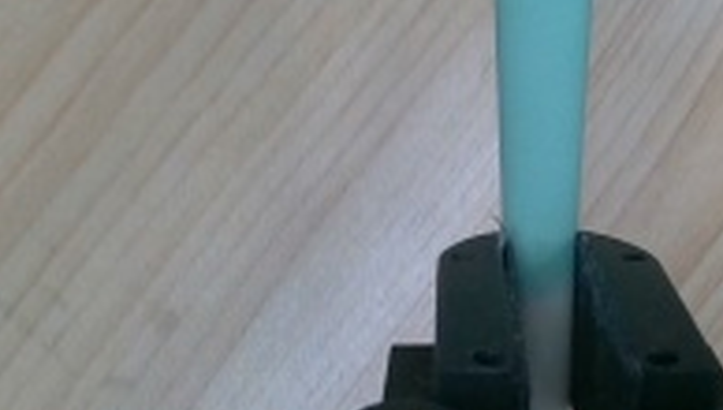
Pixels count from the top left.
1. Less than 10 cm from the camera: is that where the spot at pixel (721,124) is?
No.
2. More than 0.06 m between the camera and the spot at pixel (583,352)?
Yes.
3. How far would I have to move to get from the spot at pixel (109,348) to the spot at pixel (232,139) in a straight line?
5.1 cm.
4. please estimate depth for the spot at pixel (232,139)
18.0 cm.
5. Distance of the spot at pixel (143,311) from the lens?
17.6 cm.
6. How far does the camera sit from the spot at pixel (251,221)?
17.5 cm.
